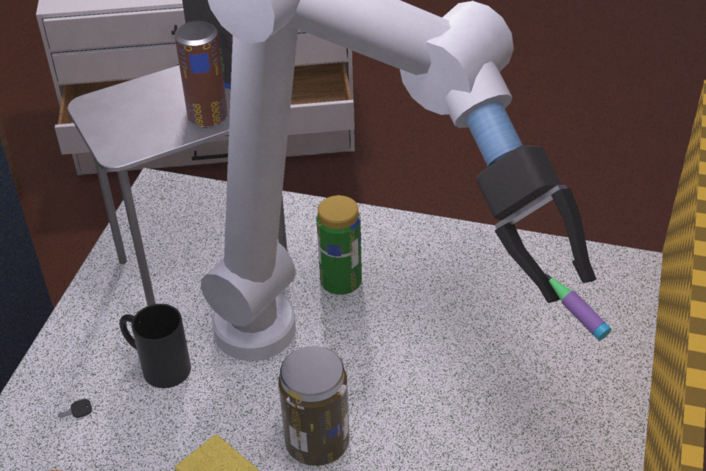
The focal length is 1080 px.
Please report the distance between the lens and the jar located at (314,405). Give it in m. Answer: 1.30
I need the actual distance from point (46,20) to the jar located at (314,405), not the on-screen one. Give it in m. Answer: 1.80
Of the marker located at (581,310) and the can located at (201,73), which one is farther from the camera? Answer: can
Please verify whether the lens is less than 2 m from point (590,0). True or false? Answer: false
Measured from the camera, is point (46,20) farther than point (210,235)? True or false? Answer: true
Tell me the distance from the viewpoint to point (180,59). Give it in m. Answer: 1.35
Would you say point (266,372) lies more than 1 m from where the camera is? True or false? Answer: true
